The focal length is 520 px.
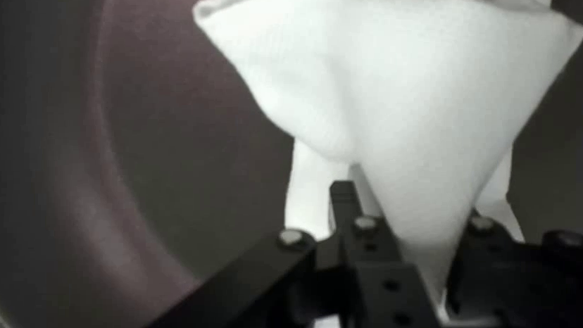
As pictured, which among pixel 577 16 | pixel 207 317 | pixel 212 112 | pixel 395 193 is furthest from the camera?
pixel 212 112

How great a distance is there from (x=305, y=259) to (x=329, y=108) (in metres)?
0.062

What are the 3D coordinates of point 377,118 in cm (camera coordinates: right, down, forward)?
(2.5, -1.3, 14.9)

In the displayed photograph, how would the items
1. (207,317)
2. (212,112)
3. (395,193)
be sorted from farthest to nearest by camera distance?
(212,112), (395,193), (207,317)

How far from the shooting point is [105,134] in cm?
21.6

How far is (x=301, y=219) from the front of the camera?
0.636 feet

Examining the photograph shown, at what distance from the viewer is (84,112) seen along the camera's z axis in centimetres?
21.1

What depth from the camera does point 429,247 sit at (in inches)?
5.71

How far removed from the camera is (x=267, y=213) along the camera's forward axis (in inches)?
8.95

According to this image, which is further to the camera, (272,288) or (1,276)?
(1,276)

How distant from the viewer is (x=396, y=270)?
0.104m

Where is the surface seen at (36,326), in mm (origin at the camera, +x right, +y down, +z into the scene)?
(-101, 64, 209)

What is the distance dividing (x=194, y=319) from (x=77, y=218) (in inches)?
5.91

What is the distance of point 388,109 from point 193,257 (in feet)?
0.440

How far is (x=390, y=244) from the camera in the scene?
0.121 m

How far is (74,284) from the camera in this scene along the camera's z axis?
223 mm

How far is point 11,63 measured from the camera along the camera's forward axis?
191mm

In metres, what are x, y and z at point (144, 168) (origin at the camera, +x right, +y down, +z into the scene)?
(-0.063, 0.002, 0.223)

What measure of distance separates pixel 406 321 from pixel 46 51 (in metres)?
0.170

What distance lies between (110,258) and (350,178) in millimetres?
127

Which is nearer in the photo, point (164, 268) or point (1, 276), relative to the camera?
point (1, 276)

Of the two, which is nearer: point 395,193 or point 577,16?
point 395,193

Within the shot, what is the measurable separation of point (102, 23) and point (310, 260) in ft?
0.431
